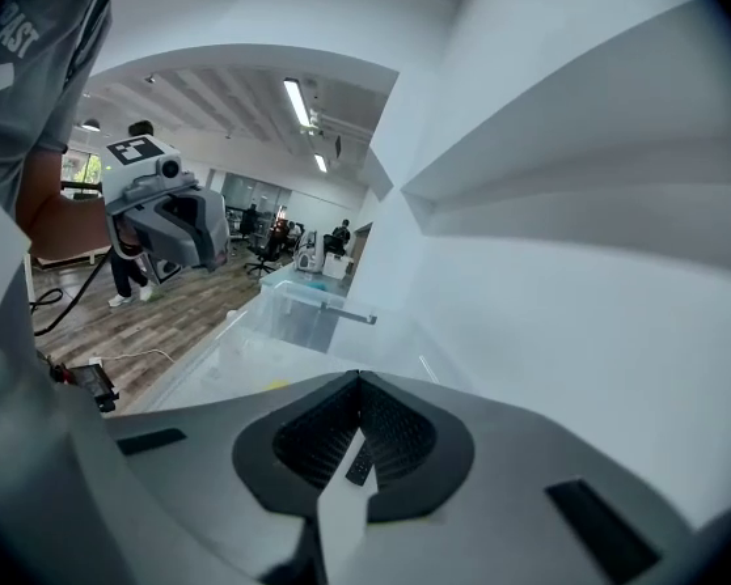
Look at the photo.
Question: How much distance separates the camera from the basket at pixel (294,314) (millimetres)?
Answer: About 544 millimetres.

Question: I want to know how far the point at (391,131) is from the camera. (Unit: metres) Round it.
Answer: About 0.65 metres.

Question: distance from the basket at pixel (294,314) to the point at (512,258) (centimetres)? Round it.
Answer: About 54 centimetres.

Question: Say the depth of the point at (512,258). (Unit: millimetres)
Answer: About 314 millimetres.

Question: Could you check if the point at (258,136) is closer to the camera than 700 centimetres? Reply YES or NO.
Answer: YES.

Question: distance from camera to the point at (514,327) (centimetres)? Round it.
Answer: About 28 centimetres.

